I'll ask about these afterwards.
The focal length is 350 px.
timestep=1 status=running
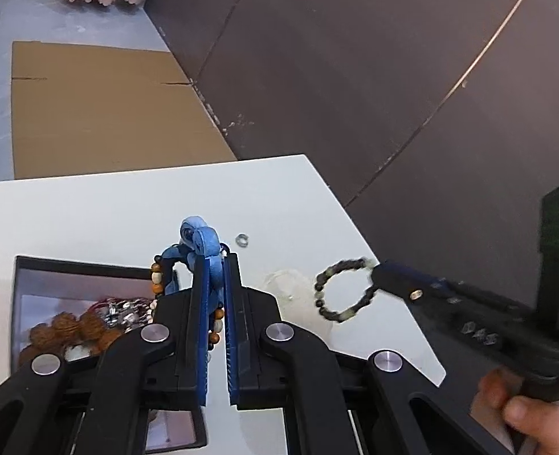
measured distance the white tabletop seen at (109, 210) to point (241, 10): 1.009 m
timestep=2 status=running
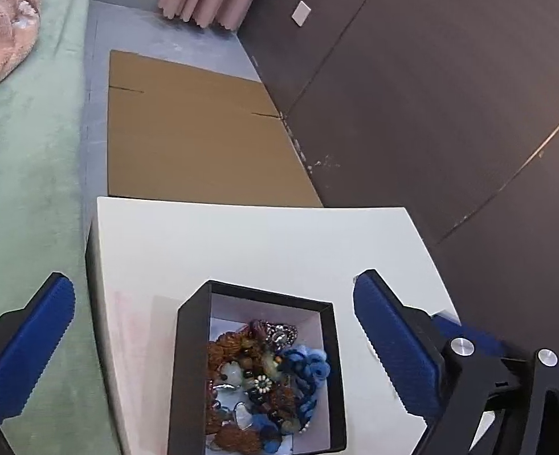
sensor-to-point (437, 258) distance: 0.853 m
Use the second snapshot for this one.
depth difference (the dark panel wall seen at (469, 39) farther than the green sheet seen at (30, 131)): 0.467 m
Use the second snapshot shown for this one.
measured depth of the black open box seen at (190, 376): 0.201 m
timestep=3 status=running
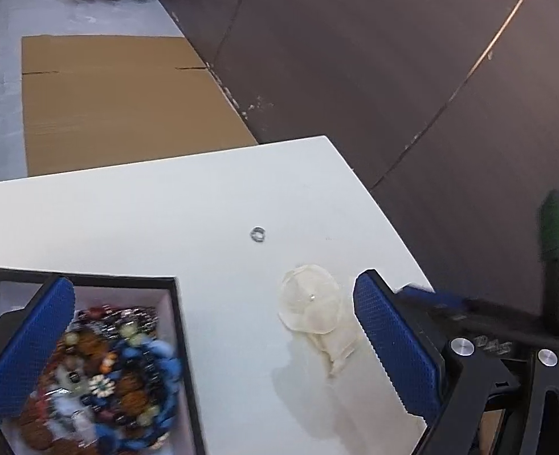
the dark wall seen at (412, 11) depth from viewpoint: 0.626 m
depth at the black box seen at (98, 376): 0.166 m
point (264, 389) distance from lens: 0.242 m
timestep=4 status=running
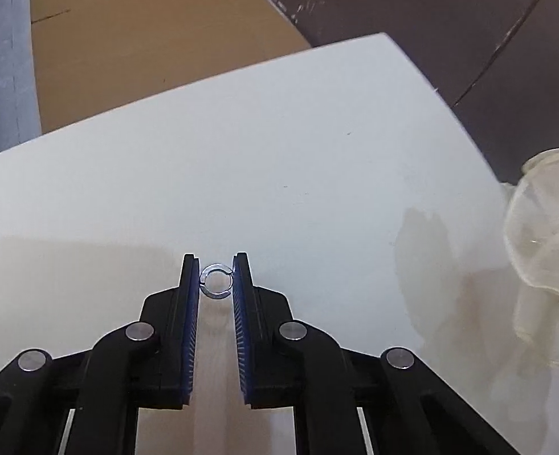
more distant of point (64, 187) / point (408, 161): point (408, 161)
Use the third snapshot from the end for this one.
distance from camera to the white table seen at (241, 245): 0.331 m
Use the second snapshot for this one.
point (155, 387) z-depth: 0.217 m
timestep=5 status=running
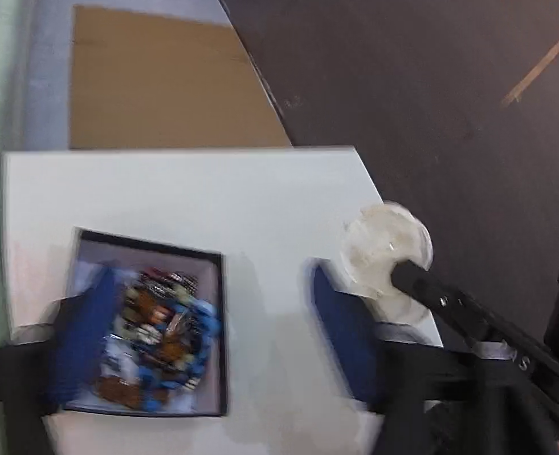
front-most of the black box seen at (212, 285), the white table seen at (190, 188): the black box
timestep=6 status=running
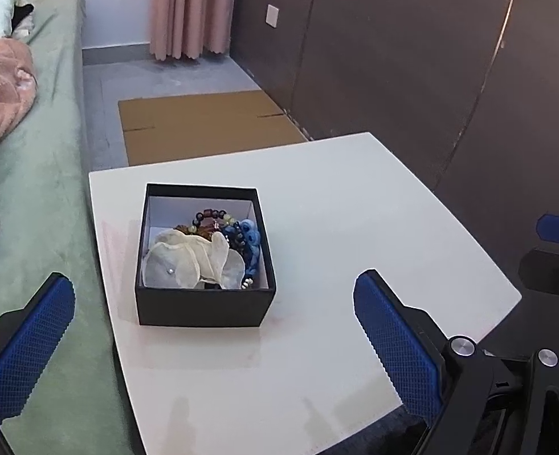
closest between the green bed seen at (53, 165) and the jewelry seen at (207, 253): the jewelry
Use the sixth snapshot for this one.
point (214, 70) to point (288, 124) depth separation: 0.248 m
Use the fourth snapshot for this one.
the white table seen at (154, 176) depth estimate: 0.156 m
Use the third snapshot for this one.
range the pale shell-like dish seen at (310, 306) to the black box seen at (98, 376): 0.184 m
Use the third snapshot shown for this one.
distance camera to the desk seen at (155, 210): 0.277 m
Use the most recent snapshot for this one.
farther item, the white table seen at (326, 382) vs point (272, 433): the white table seen at (326, 382)
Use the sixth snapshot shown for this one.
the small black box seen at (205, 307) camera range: 0.264 m
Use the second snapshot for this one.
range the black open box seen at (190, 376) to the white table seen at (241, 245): 0.152 m
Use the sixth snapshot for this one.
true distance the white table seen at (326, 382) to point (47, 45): 0.889 m
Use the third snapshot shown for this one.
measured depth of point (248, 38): 1.014 m
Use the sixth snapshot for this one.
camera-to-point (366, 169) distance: 0.502 m
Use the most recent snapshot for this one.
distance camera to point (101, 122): 1.185 m
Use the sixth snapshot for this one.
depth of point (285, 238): 0.381 m
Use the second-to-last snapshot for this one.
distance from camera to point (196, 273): 0.247 m
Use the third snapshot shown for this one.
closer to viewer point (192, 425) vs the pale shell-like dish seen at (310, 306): point (192, 425)
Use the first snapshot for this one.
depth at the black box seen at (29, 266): 0.165 m
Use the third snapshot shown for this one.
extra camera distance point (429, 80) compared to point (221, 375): 0.423 m
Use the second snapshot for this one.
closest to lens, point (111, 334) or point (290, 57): point (111, 334)
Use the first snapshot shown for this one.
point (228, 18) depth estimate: 1.052 m
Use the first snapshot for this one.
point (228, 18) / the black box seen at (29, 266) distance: 1.159 m
